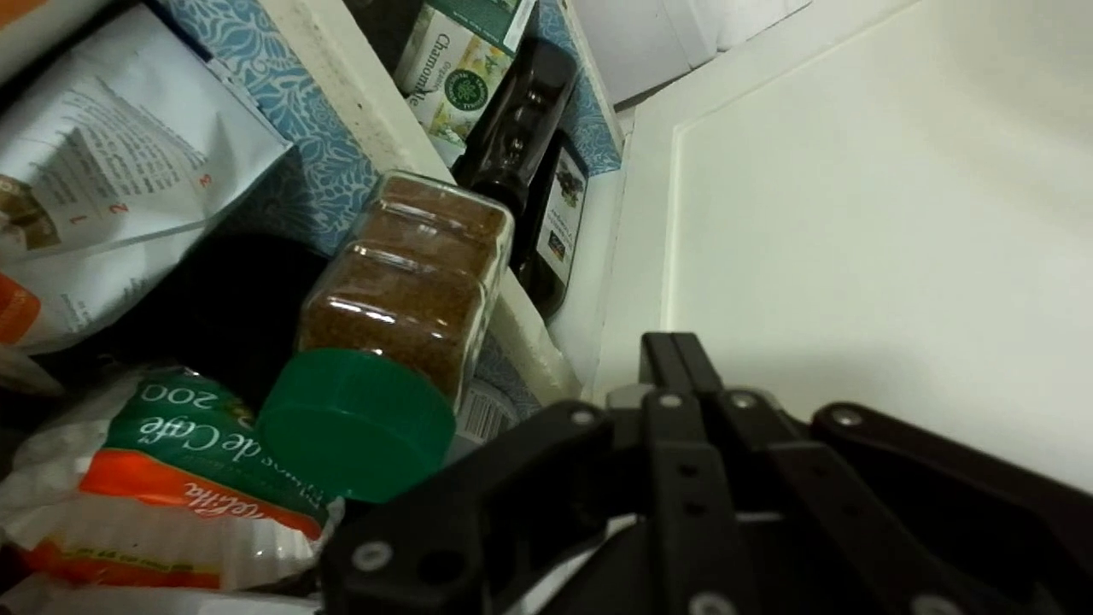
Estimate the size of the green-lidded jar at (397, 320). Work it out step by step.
Physical size ≈ 12.6 cm
Endpoints: (331, 490), (450, 185)
Apparent size = √((450 − 331)² + (490 − 185)²) = 327 px
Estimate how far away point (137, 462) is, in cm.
21.5
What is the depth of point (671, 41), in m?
0.604
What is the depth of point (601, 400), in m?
0.357
